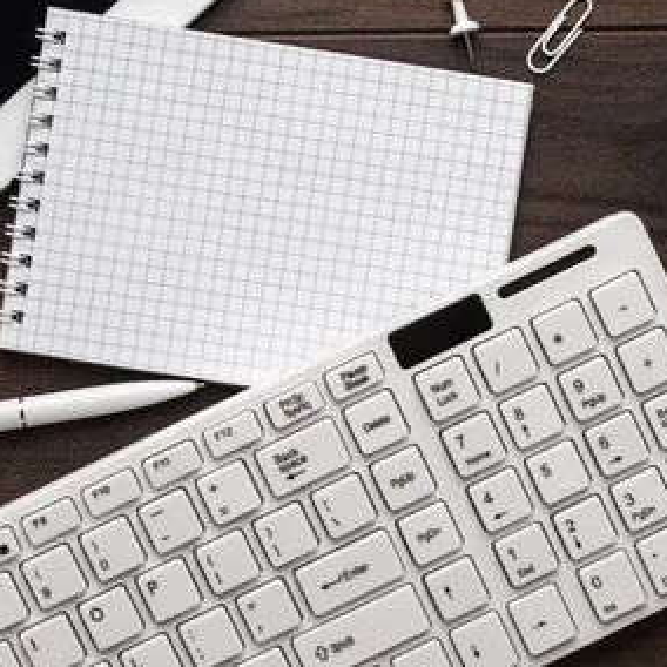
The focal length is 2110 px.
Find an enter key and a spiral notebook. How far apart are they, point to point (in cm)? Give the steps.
Enter key: at (351, 574), depth: about 62.4 cm
Spiral notebook: at (245, 198), depth: about 65.3 cm
Difference across the image: about 11.5 cm
Depth difference = 65.3 - 62.4 = 2.9 cm
Distance = sqrt(difference across the image^2 + depth difference^2) = sqrt(11.5^2 + 2.9^2) = 11.9 cm
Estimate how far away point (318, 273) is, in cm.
65.3
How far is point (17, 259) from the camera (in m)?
0.652
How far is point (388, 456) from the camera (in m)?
0.622
